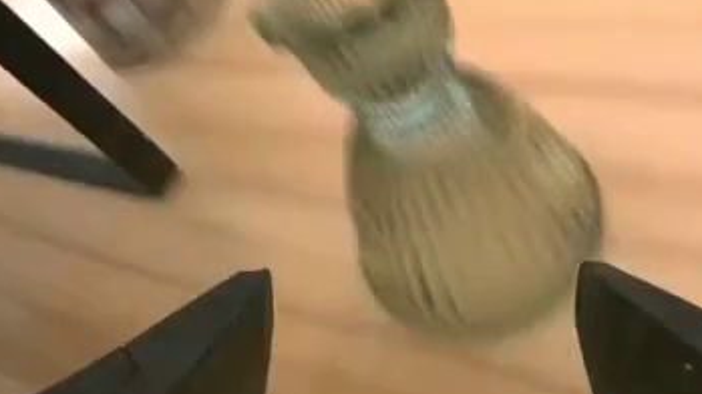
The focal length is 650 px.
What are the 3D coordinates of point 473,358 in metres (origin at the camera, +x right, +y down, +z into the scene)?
(0.031, 0.040, 0.163)

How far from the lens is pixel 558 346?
0.509 feet

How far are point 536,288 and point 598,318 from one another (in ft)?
0.203

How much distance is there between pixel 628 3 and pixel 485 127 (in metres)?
0.099

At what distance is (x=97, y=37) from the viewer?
30.3 centimetres

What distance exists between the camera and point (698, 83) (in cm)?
18.0

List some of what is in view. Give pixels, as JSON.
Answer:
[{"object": "green glass holder", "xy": [425, 155]}]

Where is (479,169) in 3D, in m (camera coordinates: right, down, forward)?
(0.030, -0.006, 0.148)

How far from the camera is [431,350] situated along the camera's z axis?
0.170 m

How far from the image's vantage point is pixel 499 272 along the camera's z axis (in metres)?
0.155

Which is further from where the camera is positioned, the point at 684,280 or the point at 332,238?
the point at 332,238

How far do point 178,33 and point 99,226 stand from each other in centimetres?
10.2

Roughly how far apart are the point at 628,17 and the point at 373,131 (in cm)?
11.5

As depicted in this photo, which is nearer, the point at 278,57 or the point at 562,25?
the point at 562,25

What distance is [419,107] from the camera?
13.4 cm

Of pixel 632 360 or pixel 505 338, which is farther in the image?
pixel 505 338

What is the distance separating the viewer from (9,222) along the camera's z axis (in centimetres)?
29.3

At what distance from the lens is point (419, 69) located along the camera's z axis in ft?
0.415
